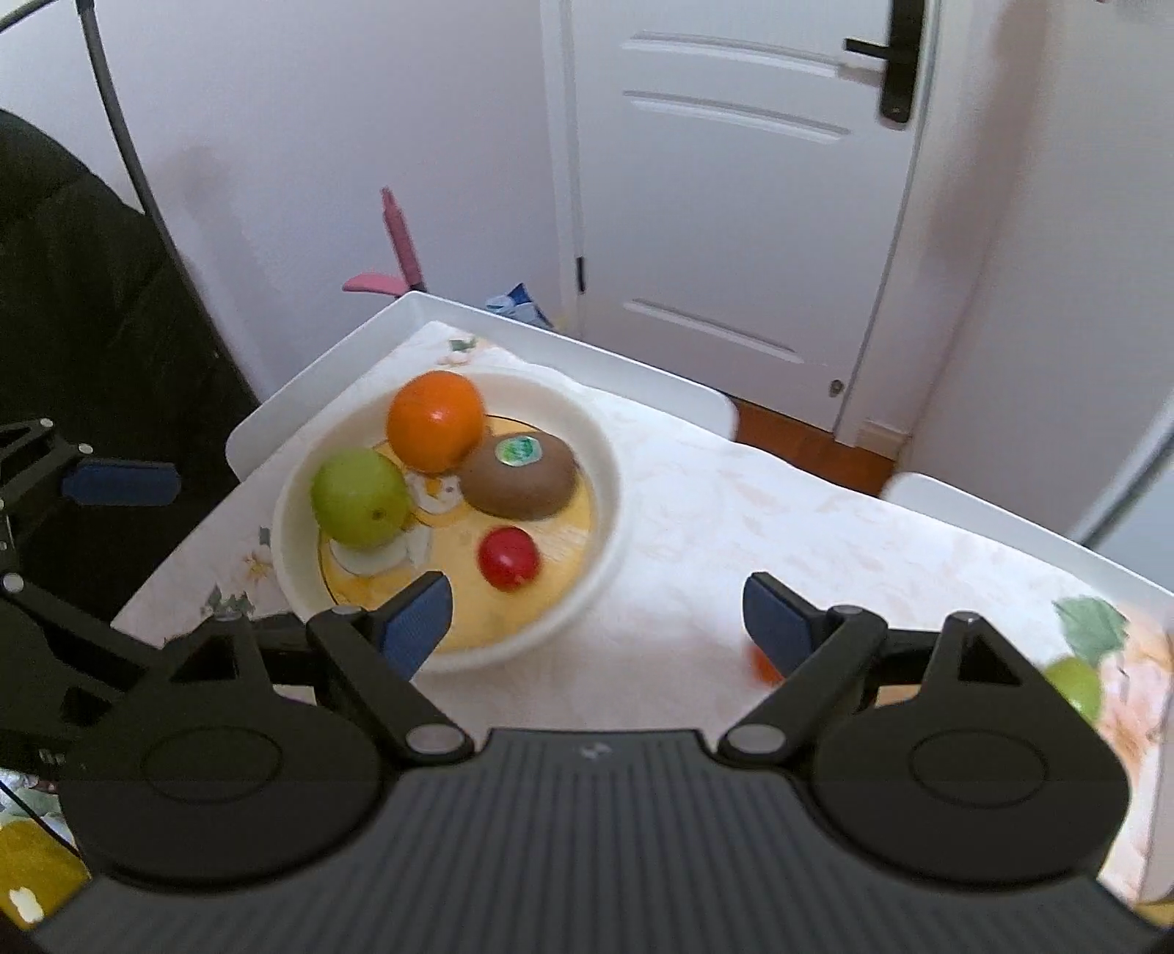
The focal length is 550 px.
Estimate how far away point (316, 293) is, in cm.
80.9
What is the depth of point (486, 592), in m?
0.271
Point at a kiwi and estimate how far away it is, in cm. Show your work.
Position in the image: (519, 475)
Edge pixels: (460, 479), (576, 472)
Span in pixels = sqrt((576 - 460)^2 + (479 - 472)^2) = 116 px
Physical span ≈ 6.3 cm
Depth = focal length * physical span / span in pixels = 550 * 6.3 / 116 = 29.9 cm
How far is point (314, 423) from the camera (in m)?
0.351
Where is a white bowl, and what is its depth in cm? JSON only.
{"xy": [511, 395], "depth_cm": 34.6}
